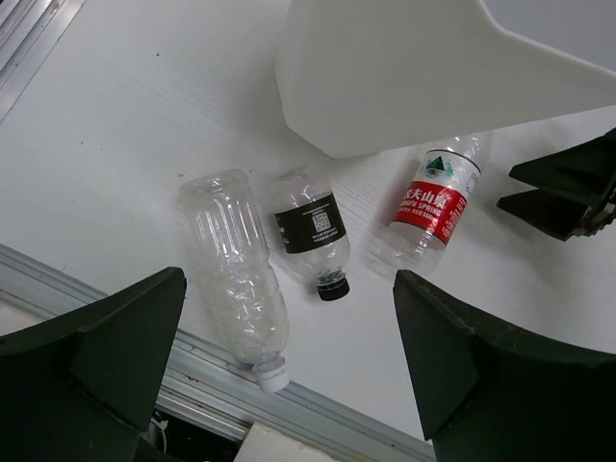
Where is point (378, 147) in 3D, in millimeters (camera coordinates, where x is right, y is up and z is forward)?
(67, 75, 325)

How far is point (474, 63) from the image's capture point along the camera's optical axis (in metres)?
0.158

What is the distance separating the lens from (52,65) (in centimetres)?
34.6

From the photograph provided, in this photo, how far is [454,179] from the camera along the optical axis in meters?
0.388

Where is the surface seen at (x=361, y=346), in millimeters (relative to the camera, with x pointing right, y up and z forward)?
(68, -126, 423)

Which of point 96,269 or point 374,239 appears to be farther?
point 374,239

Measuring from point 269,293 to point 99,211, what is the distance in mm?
178

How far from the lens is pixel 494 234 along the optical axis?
47.2cm

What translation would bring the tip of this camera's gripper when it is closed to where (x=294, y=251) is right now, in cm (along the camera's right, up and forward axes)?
(-0.1, 0.1, 21.2)

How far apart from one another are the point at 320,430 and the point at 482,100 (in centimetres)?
36.4

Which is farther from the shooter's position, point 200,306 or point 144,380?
point 200,306

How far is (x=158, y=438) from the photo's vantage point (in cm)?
34.0

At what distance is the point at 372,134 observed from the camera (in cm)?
29.7

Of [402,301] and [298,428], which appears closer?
[402,301]

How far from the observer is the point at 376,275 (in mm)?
429

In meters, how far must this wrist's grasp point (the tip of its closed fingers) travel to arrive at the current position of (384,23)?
0.123

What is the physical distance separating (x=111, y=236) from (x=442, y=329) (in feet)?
1.110

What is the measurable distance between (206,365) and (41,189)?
0.227m

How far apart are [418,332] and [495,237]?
412mm

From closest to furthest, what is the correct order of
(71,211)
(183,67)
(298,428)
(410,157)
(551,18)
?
1. (551,18)
2. (71,211)
3. (183,67)
4. (298,428)
5. (410,157)

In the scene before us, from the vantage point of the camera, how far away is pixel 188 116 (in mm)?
377

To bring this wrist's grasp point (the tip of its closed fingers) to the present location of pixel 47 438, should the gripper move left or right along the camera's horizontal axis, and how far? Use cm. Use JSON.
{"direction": "left", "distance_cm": 4.5}

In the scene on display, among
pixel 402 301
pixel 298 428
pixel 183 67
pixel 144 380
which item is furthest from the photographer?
pixel 298 428

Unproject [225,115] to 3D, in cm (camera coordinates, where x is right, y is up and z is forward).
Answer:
(-7.7, 12.2, 38.6)

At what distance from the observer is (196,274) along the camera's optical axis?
14.83 inches

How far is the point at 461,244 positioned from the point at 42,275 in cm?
44.8

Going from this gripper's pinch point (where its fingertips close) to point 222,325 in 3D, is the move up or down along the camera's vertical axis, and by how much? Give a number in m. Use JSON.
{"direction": "down", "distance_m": 0.069}
